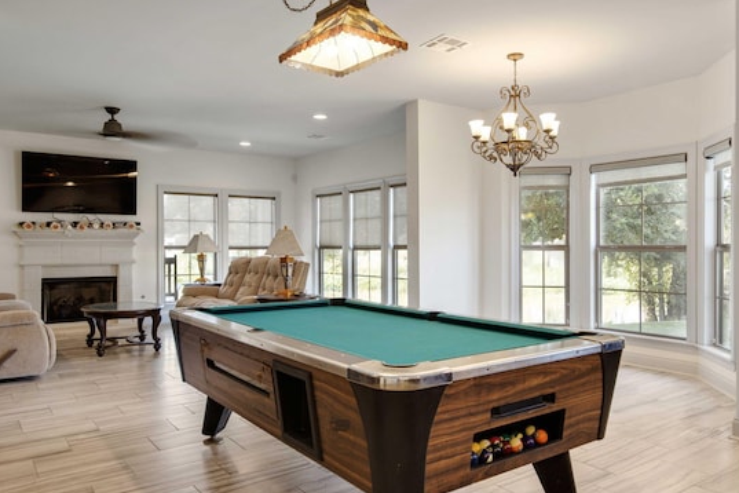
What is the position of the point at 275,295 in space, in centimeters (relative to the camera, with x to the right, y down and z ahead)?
(-100, 53, 603)

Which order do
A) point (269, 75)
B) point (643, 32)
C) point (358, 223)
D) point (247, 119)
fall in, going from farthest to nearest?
1. point (358, 223)
2. point (247, 119)
3. point (269, 75)
4. point (643, 32)

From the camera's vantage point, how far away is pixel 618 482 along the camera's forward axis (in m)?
2.73

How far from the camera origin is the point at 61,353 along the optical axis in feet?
20.5

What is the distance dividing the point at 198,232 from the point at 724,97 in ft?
23.4

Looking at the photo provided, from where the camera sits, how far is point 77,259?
25.4ft

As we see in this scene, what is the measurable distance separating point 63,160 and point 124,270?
1.67 meters

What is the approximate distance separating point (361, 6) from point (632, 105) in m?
3.93

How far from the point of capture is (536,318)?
595 cm

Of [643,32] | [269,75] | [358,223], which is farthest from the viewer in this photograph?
[358,223]

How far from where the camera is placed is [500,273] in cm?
598

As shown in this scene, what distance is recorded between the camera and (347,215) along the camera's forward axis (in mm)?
8390

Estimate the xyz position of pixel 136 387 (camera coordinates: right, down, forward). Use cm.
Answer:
(-193, 118, 472)

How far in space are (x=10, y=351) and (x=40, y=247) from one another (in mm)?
3126

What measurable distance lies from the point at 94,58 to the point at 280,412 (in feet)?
12.1

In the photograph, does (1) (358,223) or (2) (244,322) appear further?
(1) (358,223)

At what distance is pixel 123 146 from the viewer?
8.00 metres

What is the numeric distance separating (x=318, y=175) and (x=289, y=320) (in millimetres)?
6176

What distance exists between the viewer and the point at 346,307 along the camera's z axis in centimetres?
365

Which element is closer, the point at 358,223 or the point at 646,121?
the point at 646,121

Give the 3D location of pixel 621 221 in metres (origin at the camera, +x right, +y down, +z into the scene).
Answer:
(2.54, -0.26, 5.50)

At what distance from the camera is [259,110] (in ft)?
20.4

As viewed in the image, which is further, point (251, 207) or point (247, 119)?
point (251, 207)
